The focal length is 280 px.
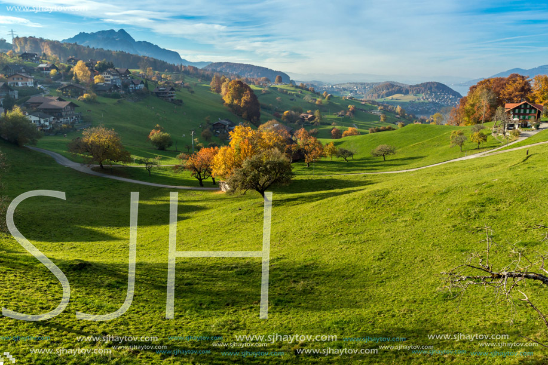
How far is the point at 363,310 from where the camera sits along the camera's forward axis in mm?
14797

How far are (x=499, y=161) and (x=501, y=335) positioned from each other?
126ft

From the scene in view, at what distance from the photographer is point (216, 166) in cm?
5162

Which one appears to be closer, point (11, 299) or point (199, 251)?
point (11, 299)

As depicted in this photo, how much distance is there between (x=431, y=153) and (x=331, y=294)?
2492 inches

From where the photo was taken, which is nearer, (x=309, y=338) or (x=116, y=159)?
(x=309, y=338)

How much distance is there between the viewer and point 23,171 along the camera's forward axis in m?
54.4

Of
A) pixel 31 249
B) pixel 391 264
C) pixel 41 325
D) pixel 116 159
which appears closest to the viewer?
pixel 41 325

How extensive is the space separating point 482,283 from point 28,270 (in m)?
23.8

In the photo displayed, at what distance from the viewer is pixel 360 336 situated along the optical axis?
42.2ft

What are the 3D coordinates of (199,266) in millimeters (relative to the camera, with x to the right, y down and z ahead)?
(-5815, 6513, 22156)

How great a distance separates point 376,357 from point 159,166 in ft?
235

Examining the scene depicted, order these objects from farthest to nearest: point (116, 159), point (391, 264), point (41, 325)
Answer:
point (116, 159) → point (391, 264) → point (41, 325)

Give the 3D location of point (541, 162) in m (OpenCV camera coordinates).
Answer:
(29.51, -2.24, 31.38)

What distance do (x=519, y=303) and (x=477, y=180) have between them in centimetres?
1892

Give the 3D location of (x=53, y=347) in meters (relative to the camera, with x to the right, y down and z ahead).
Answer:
(-8.99, 6.72, 11.60)

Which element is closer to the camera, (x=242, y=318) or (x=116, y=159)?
(x=242, y=318)

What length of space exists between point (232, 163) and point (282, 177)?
41.4ft

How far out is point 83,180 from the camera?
5631 cm

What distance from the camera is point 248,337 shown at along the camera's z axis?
13.1 meters

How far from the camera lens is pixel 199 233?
3225cm

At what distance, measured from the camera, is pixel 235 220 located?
113 ft

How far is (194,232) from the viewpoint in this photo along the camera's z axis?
1297 inches
